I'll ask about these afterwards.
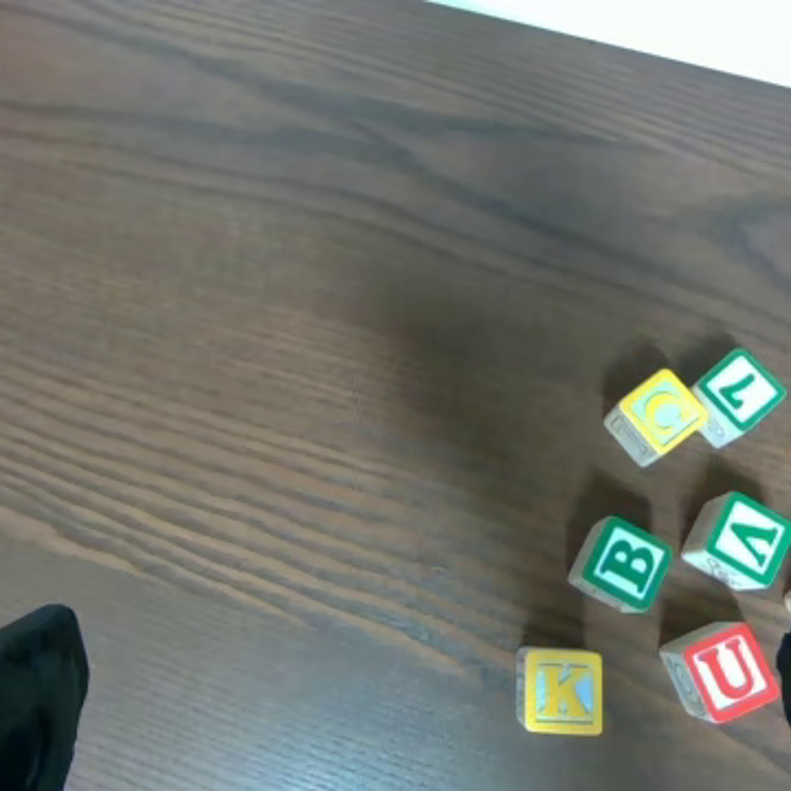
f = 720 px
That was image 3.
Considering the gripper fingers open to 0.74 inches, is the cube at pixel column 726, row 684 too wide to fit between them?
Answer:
yes
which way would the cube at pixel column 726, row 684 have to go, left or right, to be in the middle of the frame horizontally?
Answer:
left
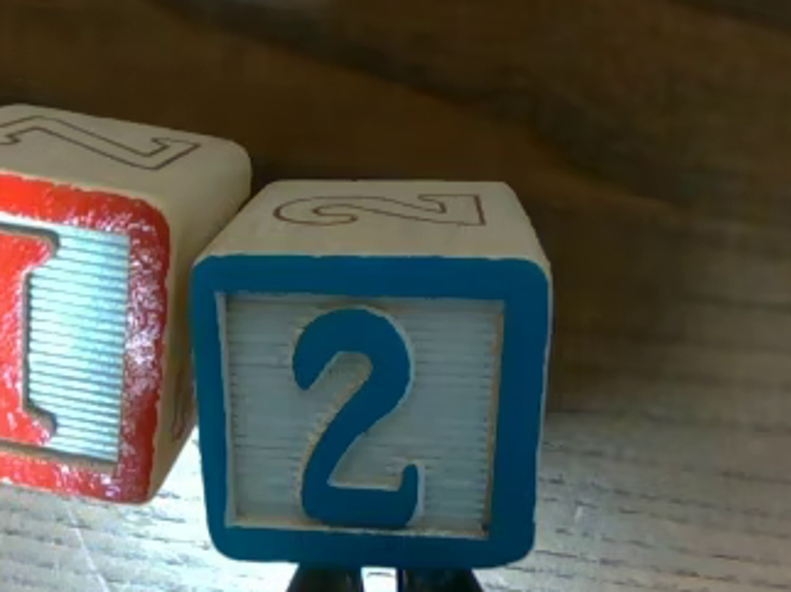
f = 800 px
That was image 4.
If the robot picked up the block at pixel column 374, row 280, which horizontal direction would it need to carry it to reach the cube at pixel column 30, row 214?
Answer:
left
